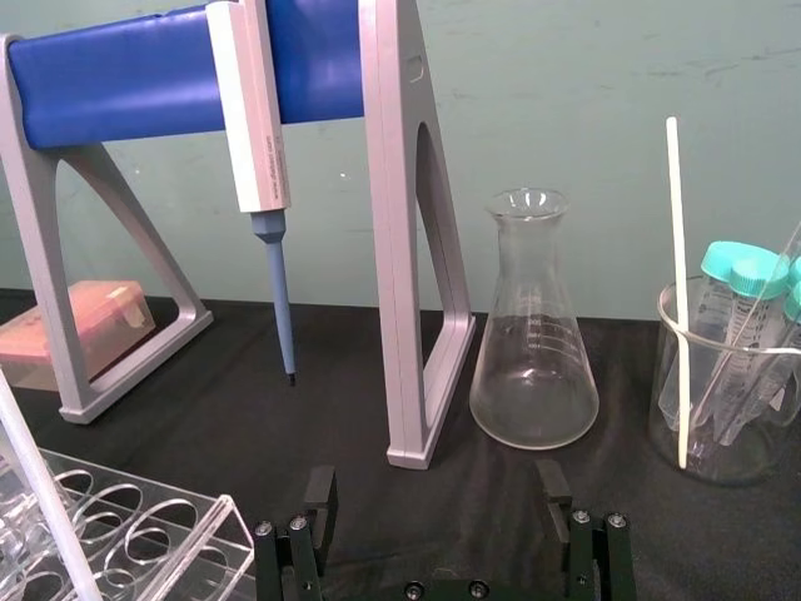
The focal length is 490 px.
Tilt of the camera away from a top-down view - 61°
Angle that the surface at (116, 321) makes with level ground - 87°
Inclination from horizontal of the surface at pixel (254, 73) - 84°
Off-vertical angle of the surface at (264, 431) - 90°
